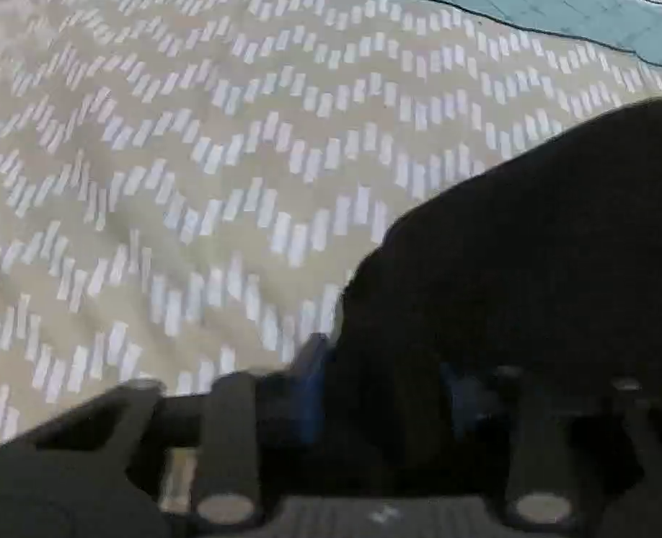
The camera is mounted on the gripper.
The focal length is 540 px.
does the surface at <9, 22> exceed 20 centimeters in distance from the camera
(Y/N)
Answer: Y.
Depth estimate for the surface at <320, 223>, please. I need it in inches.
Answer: Approximately 7.6 inches.
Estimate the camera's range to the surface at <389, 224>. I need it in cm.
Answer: Approximately 19.3 centimeters.
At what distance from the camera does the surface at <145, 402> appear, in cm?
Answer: Approximately 9.1 centimeters.
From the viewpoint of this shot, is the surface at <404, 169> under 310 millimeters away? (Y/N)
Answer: Y.
